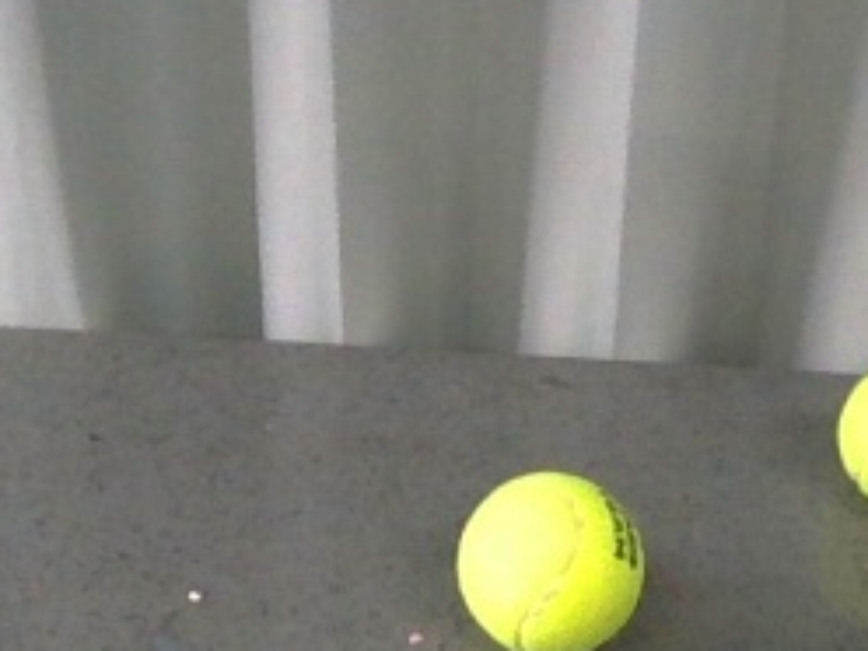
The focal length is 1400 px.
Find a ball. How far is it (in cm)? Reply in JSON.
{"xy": [547, 544], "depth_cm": 48.0}
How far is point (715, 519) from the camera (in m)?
0.60
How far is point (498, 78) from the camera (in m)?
0.65
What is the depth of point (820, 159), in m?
0.67
